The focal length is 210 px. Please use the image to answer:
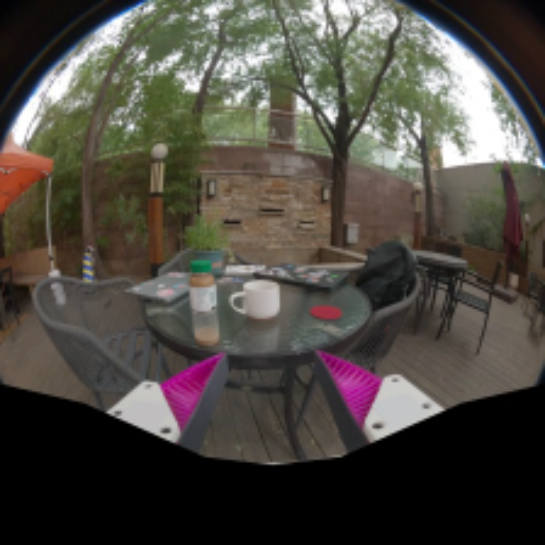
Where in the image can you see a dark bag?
(390, 273)

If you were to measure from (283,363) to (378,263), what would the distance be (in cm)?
72.7

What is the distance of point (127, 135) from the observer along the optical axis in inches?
93.15

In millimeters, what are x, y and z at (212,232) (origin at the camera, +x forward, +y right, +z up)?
(955, -278, 182)

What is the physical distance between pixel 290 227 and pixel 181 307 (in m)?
3.767

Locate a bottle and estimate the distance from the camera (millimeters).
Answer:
[205,288], 380 millimeters

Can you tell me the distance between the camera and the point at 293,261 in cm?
433.9

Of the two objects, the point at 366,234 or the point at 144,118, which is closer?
the point at 144,118

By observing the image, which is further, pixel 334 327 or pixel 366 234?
pixel 366 234

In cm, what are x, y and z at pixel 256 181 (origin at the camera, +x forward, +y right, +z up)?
(382.7, -30.5, 172.8)

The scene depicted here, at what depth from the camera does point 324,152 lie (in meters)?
4.099

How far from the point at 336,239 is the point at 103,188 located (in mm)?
4767

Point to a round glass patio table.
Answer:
(293, 324)

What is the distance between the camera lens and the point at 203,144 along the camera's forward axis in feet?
9.115

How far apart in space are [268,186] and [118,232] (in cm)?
299.4

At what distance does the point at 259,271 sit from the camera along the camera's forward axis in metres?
1.018

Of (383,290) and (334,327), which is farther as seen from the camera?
(383,290)

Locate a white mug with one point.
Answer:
(256,300)

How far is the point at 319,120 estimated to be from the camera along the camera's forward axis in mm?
3460

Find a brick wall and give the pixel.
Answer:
[281,195]

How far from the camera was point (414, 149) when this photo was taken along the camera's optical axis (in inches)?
174.58

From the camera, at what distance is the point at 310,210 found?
13.759 feet
